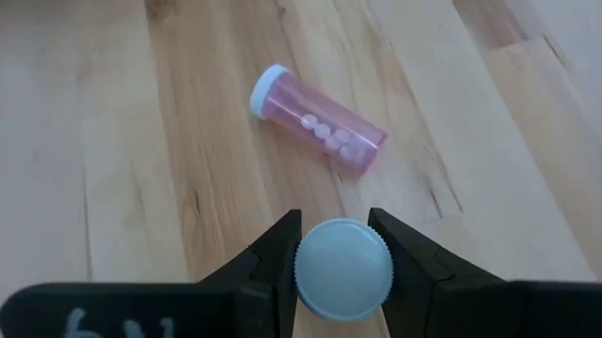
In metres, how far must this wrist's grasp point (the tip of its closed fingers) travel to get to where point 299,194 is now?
0.041

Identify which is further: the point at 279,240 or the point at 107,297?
the point at 279,240

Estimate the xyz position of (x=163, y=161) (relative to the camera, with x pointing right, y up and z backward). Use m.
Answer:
(-0.072, 0.005, -0.154)

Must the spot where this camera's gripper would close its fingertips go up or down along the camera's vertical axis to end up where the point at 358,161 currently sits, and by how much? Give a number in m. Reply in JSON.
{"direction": "up", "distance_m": 0.023}

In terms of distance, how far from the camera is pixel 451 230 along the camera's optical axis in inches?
5.52

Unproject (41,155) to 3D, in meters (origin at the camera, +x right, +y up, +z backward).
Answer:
(-0.138, 0.008, -0.157)

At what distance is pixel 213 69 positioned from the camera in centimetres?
16.8

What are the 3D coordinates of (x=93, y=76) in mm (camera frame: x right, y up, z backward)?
(-119, 53, -169)

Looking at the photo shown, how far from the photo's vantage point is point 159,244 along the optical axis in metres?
0.143

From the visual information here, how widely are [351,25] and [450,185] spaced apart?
103mm

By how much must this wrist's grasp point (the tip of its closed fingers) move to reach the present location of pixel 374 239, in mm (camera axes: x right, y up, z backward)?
(8, 0, 27)

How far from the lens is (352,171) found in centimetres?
14.9

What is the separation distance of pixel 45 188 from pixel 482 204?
0.707 ft

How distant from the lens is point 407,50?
0.549ft

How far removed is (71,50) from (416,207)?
20.9 centimetres

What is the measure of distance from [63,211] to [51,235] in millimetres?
12

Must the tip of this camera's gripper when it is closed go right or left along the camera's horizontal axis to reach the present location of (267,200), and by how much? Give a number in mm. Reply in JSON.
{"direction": "left", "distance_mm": 29}

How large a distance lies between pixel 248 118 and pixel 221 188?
39 mm

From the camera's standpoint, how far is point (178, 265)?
14.0cm

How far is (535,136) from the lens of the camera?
0.151m

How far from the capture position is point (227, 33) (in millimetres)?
174

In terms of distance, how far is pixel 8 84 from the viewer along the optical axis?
16.9 centimetres

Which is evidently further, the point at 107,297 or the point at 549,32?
the point at 549,32

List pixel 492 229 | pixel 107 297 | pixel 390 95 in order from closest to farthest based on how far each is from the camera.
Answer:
pixel 107 297 < pixel 492 229 < pixel 390 95

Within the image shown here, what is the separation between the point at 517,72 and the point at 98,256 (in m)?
0.232

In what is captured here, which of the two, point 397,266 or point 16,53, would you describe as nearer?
point 397,266

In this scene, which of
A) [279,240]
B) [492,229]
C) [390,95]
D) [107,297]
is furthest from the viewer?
[390,95]
